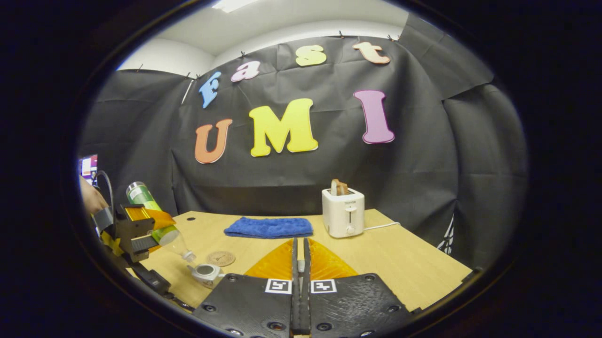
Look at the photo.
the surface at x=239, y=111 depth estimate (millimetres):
784
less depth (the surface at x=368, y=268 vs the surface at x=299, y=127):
surface at x=368, y=268
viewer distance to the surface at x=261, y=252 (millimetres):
388
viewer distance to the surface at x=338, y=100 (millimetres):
653
